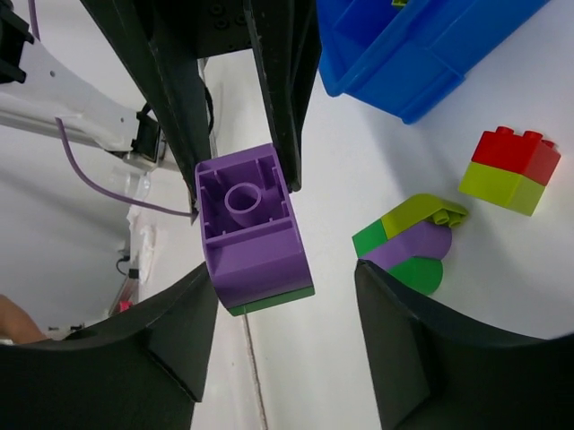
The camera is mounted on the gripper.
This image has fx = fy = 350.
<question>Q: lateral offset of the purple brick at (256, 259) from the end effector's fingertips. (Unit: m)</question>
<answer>left 0.010</answer>
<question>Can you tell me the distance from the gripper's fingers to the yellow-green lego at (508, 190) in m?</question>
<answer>0.133</answer>
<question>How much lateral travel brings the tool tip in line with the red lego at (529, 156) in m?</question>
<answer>right 0.129</answer>
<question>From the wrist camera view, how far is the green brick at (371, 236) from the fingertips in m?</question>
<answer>0.133</answer>
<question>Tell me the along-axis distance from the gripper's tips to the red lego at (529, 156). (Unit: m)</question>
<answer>0.065</answer>
